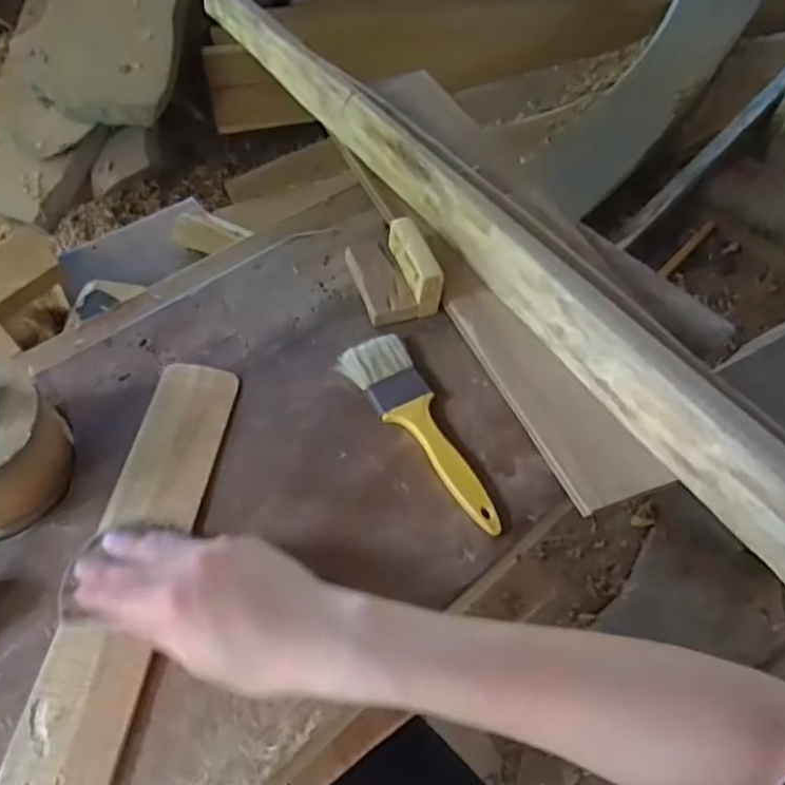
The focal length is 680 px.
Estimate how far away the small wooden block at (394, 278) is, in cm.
57.6
